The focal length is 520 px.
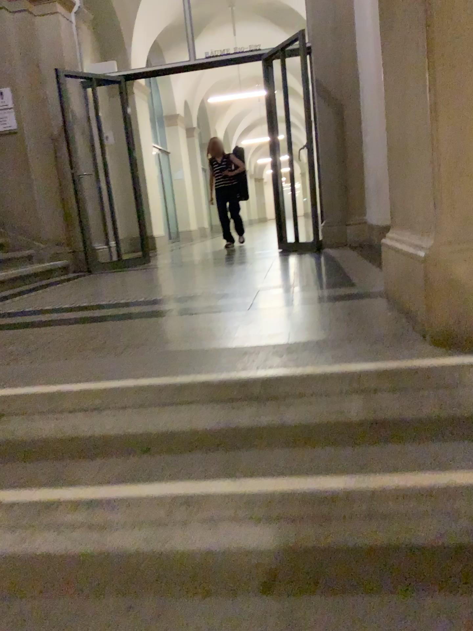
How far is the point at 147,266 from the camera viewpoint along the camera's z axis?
4.29 m

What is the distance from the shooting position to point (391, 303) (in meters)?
2.04

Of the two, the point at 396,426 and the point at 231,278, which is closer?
the point at 396,426

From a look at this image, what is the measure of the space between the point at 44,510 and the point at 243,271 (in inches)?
94.3

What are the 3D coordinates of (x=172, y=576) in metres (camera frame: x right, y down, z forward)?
(-0.13, 0.56, 1.10)

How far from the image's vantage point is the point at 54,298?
10.9 feet

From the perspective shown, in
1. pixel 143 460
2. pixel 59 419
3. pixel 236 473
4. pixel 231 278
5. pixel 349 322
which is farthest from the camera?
pixel 231 278

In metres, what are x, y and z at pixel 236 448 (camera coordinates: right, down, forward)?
(0.00, 0.35, 1.32)

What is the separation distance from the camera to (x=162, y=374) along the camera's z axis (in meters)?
1.48

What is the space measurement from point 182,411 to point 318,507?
49 centimetres

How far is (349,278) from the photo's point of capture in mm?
2773

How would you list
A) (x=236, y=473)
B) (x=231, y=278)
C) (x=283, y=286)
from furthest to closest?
(x=231, y=278) → (x=283, y=286) → (x=236, y=473)

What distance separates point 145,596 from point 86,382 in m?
0.62

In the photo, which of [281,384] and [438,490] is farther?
[281,384]

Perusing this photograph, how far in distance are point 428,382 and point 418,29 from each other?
3.28ft

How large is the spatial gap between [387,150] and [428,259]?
661 millimetres

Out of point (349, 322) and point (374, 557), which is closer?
point (374, 557)

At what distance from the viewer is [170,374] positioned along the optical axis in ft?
4.83

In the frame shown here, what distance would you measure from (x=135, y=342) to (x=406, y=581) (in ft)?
3.85

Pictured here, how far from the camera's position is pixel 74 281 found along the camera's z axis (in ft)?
13.1

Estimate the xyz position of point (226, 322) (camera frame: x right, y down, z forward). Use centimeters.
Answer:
(-3, 6, 205)

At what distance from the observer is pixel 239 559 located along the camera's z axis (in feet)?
3.71

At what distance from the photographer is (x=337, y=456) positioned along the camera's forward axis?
3.99 ft
